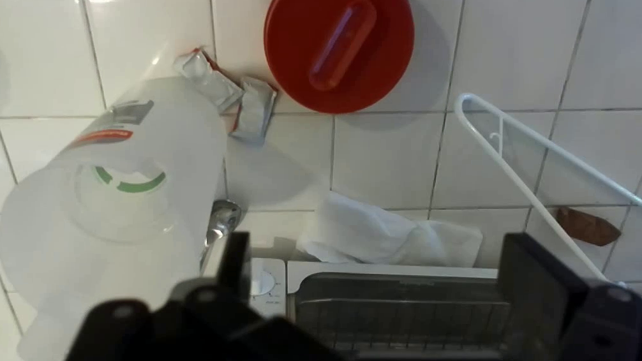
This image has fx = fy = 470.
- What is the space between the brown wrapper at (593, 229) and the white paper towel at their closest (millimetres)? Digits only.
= 82
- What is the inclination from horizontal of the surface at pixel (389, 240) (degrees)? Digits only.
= 12
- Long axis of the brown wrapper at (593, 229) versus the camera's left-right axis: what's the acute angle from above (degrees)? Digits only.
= 18
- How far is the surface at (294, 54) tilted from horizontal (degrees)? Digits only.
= 8
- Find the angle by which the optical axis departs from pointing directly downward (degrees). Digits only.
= 28
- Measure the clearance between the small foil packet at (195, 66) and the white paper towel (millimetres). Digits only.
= 140
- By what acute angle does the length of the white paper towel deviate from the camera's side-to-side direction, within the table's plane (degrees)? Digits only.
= 17
